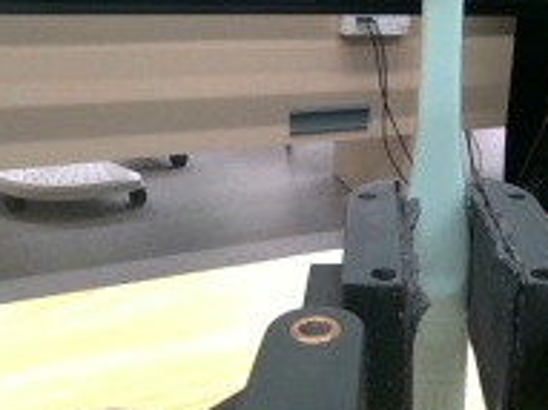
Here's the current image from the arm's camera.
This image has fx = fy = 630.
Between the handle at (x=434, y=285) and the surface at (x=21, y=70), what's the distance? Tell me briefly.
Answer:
As the crow flies, the handle at (x=434, y=285) to the surface at (x=21, y=70) is 1.43 metres.
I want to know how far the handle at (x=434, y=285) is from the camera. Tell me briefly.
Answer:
The handle at (x=434, y=285) appears at a camera distance of 0.10 metres.
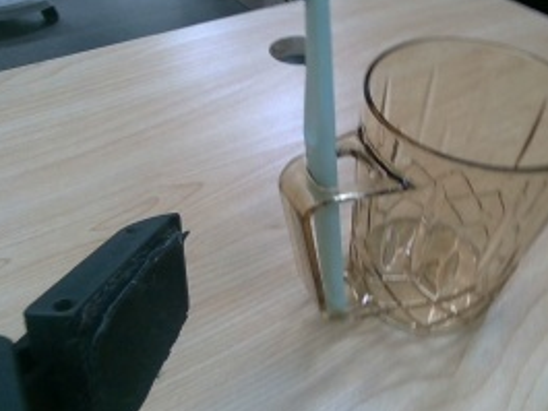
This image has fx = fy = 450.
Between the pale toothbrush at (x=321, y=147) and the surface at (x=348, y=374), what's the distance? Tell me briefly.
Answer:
As the crow flies, the pale toothbrush at (x=321, y=147) to the surface at (x=348, y=374) is 0.10 metres.
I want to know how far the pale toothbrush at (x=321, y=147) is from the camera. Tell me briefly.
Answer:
The pale toothbrush at (x=321, y=147) appears at a camera distance of 0.13 metres.
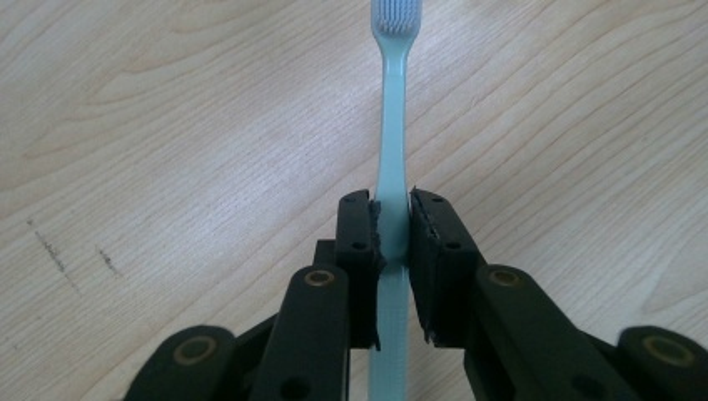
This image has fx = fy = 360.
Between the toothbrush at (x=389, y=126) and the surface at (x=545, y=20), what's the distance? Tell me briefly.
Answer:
As the crow flies, the toothbrush at (x=389, y=126) to the surface at (x=545, y=20) is 0.11 metres.
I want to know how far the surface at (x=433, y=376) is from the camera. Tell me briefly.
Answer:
The surface at (x=433, y=376) appears at a camera distance of 0.17 metres.
